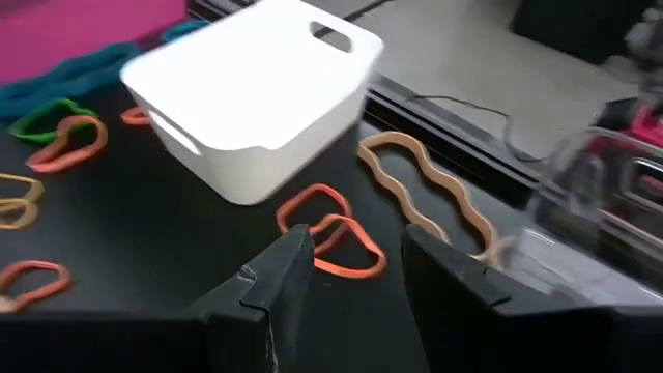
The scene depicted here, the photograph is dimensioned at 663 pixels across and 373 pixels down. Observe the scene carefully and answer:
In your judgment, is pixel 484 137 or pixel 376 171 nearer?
pixel 376 171

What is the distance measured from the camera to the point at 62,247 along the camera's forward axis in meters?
0.257

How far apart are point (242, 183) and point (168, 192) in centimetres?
8.1

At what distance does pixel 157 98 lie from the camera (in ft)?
0.805

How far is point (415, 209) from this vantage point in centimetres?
29.7

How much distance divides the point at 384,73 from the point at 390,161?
1658mm

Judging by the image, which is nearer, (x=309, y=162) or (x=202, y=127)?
(x=202, y=127)

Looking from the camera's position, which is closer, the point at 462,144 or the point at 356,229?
the point at 356,229

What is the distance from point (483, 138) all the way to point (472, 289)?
5.549 feet

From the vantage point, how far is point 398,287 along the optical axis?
0.255 m

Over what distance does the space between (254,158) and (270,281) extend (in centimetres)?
18.0

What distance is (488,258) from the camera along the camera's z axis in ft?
0.861

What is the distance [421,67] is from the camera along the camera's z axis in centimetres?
190.6

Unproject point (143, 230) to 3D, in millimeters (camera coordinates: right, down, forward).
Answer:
(-150, 37, 270)

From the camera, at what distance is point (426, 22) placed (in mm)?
2226

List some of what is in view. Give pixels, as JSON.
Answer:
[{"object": "tan wavy band", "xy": [425, 187]}, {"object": "orange band", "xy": [337, 237]}]

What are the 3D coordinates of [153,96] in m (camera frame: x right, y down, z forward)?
(-0.130, -0.065, 0.247)

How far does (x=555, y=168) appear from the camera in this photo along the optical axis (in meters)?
0.237
